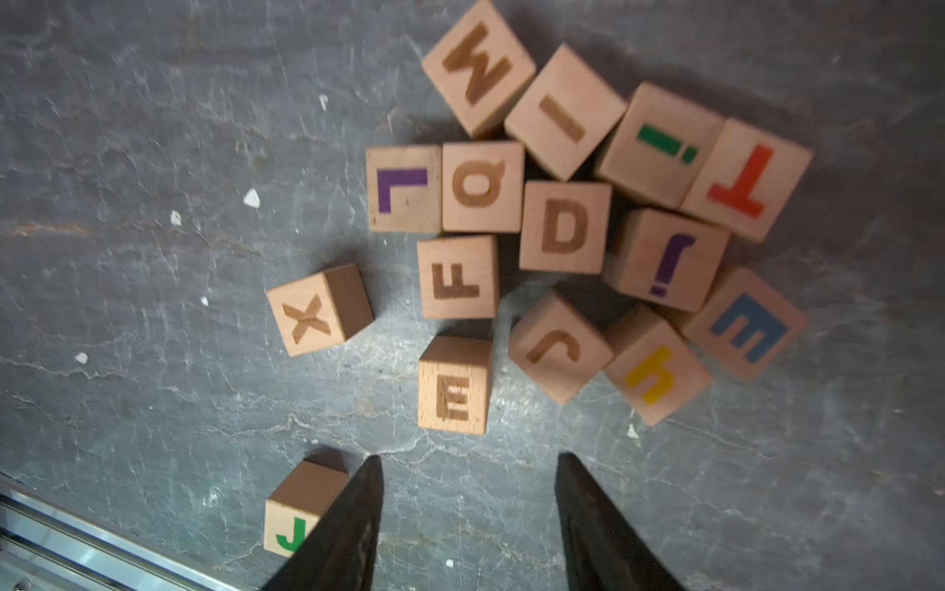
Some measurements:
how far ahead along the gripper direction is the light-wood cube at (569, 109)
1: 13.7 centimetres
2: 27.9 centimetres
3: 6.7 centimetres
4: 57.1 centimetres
3
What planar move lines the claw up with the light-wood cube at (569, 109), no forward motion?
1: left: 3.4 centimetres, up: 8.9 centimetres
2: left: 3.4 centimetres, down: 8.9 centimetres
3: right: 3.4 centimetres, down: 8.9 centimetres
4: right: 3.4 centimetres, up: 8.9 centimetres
4
